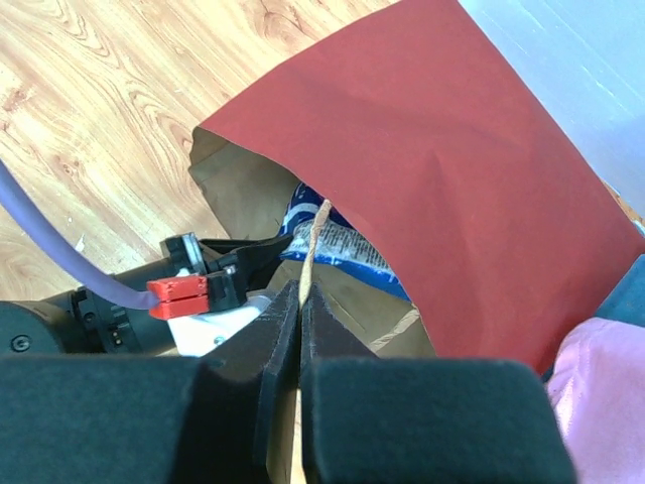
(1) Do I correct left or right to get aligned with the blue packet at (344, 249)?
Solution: right
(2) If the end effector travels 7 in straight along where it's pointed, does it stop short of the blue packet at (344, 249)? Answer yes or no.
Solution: no
